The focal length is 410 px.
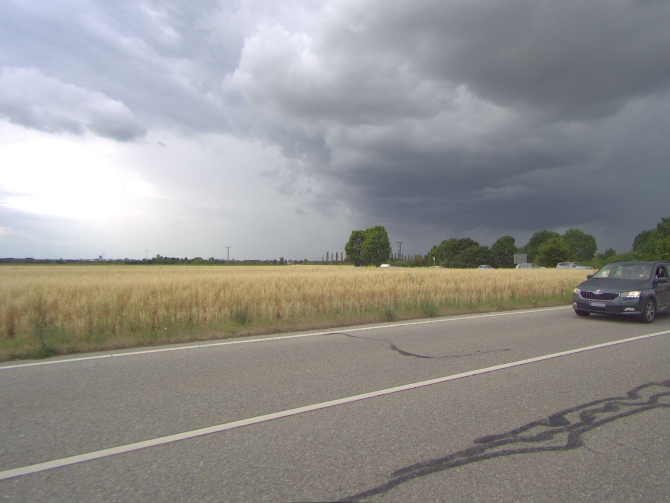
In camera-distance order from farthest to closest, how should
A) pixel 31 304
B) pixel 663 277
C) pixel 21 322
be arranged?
pixel 663 277, pixel 31 304, pixel 21 322

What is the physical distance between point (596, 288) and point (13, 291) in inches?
538

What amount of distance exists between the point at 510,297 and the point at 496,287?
209cm

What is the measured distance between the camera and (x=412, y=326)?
8566mm

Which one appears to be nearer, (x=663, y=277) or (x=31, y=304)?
(x=31, y=304)

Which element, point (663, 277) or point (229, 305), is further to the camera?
point (663, 277)

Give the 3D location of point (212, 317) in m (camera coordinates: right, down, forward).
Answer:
(-2.68, 1.39, 9.00)

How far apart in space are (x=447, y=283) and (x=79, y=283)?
10.5 meters

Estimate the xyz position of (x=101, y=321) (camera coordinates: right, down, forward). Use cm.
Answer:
(-441, 127, 773)

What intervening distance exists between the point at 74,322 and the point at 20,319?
0.92m

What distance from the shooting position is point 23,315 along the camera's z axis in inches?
306

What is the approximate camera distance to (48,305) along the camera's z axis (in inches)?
319

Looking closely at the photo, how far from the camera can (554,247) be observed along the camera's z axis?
239ft

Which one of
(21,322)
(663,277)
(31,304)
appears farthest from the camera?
(663,277)

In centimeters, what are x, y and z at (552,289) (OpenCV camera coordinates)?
(873, 148, 1663)

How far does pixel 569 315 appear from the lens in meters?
10.6

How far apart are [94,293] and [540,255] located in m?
78.4

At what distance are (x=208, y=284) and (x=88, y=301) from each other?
105 inches

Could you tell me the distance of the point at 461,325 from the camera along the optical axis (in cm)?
898

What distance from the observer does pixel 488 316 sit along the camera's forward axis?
1017 cm

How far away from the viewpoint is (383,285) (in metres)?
12.3

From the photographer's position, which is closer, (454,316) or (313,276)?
(454,316)

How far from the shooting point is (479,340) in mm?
7328
